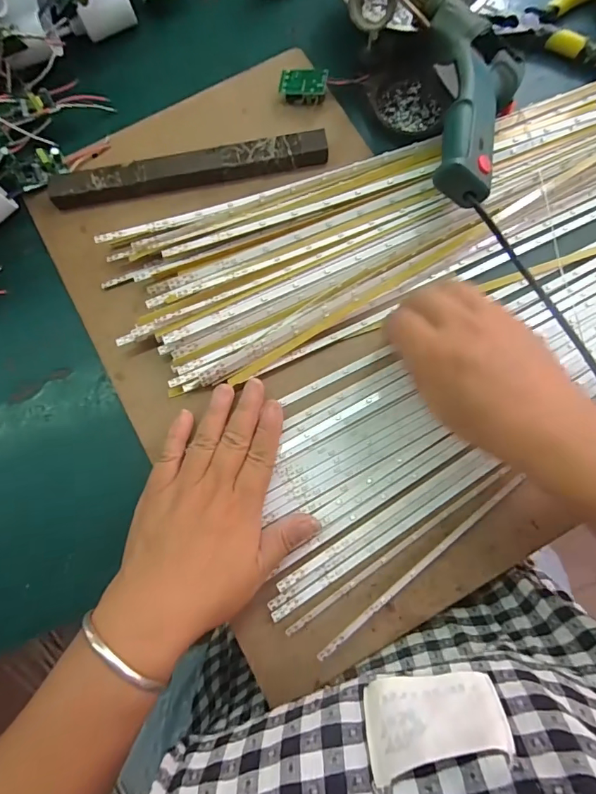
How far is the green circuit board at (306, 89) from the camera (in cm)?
35.4
